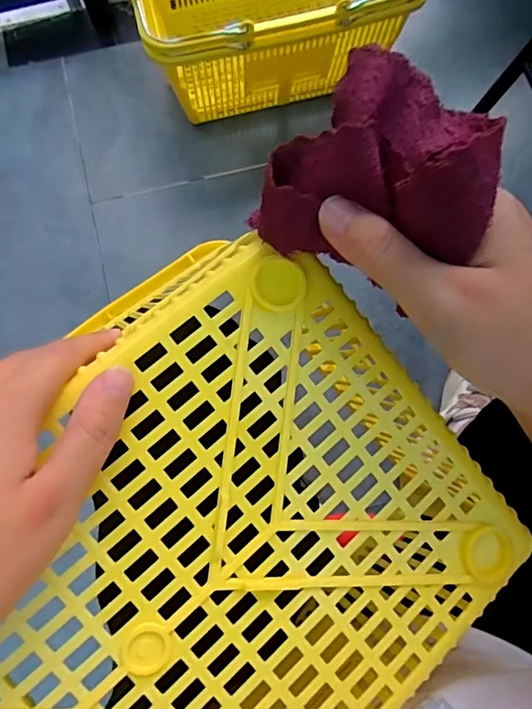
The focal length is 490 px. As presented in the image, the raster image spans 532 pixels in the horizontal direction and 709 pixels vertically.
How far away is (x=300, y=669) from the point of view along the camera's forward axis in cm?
21.5

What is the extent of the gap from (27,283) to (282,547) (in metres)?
0.79

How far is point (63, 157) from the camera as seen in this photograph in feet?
2.92

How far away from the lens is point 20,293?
33.48 inches

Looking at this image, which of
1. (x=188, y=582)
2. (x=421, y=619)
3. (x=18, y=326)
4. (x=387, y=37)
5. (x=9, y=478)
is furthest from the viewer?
(x=18, y=326)

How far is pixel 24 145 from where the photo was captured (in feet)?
2.94

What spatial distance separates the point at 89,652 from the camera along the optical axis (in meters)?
0.20

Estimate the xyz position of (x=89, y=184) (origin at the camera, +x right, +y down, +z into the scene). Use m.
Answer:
(-0.314, -0.304, 0.879)

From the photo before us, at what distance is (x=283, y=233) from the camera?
0.676 ft

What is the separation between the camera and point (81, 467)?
7.08 inches

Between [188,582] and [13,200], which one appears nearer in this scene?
[188,582]

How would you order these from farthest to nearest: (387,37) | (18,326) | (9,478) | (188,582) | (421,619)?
(18,326)
(387,37)
(421,619)
(188,582)
(9,478)

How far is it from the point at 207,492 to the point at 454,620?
134mm

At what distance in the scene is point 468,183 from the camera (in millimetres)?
162

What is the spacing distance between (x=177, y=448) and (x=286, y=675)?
0.11 m

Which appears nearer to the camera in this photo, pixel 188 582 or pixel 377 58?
pixel 377 58

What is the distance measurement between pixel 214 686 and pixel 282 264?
0.597 feet

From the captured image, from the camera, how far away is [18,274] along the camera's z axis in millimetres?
854

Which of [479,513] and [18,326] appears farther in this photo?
[18,326]

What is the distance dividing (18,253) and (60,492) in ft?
2.64

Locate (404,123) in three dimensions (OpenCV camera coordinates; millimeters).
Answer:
(51, -84, 180)

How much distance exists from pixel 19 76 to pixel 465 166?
1.04m

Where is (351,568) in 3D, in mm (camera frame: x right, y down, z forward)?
(39, 98, 224)
